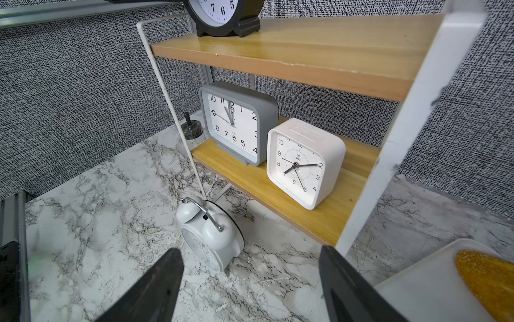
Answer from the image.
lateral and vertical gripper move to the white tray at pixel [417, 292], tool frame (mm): right 269; down 226
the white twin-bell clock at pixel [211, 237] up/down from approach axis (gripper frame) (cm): down 13.1
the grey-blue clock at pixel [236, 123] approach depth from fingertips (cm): 22.7
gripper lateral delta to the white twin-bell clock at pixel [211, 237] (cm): left 5.9
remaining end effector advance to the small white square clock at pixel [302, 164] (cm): 12.9
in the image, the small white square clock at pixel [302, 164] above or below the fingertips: above
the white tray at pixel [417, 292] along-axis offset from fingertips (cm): 10.8
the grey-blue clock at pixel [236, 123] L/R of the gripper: left
